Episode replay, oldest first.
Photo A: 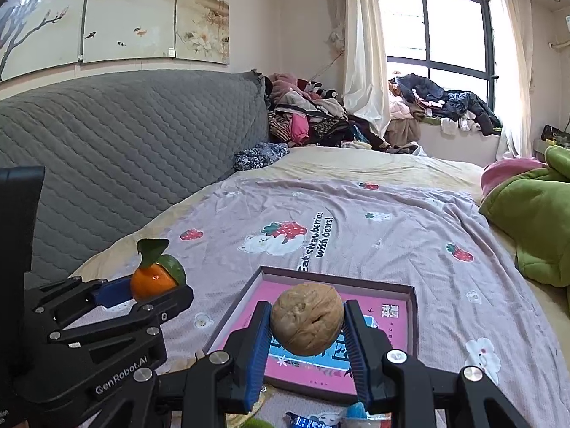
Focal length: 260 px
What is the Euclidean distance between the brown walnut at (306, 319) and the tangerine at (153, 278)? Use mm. The distance separating the brown walnut at (306, 319) and the tangerine at (153, 278) is roughly 116 millimeters.
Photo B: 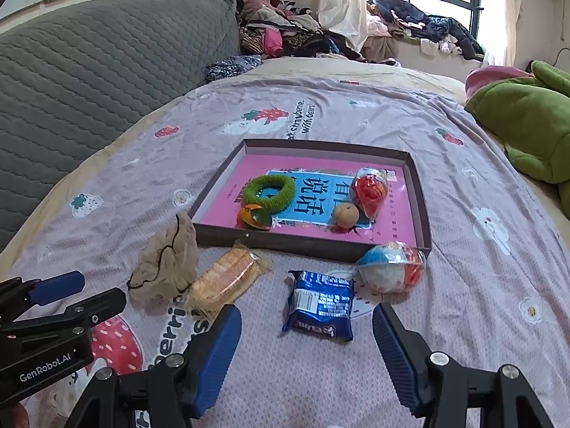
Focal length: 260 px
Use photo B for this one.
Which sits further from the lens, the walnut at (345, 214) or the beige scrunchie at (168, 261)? Of the beige scrunchie at (168, 261) and the walnut at (345, 214), the one farther from the camera is the walnut.
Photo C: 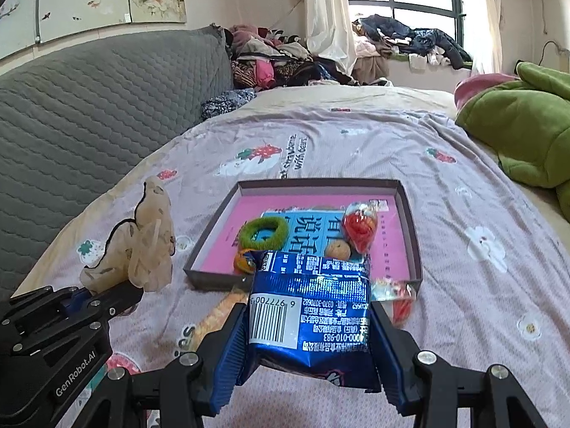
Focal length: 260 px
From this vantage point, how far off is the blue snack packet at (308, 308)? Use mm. The camera is separated from the blue snack packet at (308, 308) by 101 millimeters.
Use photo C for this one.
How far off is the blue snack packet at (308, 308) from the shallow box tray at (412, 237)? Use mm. The distance of the shallow box tray at (412, 237) from the blue snack packet at (308, 308) is about 268 millimeters.
